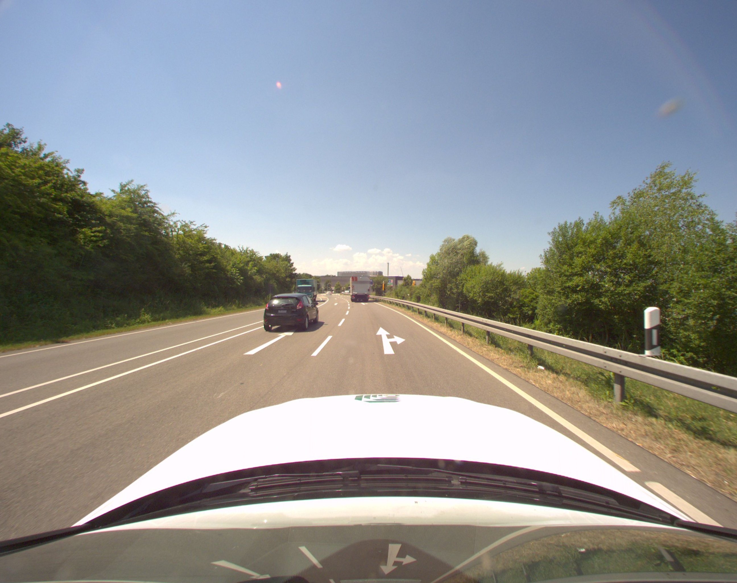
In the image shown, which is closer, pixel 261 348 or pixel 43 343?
pixel 261 348

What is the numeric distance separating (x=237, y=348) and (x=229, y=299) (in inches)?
903

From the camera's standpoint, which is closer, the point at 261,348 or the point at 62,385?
the point at 62,385

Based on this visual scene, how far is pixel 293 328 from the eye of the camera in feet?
33.2

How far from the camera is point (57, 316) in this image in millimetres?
11193

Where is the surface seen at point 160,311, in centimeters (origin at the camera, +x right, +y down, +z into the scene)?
(-1302, 132, 1684)

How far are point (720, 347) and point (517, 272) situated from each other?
1582 cm

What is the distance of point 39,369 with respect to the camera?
5755 millimetres

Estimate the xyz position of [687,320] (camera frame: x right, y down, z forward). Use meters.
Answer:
(13.56, 1.32, 11.93)

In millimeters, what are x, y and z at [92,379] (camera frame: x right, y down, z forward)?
(-5086, 1600, 4990)

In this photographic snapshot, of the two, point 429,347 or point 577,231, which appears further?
point 577,231

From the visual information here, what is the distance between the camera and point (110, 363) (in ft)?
20.3

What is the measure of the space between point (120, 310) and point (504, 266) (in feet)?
94.3

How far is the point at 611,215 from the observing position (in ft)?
53.9

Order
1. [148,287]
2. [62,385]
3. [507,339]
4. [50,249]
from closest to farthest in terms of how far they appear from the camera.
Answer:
[62,385], [507,339], [50,249], [148,287]

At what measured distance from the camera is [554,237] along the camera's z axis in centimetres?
1679

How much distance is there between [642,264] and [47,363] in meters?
22.2

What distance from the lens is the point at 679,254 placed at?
38.0 ft

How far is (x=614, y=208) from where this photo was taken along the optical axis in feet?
52.9

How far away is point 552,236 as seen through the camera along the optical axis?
17150mm

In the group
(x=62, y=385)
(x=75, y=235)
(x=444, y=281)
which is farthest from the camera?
(x=444, y=281)

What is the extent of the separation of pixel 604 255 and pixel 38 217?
87.5ft

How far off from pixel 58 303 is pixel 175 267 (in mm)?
7834
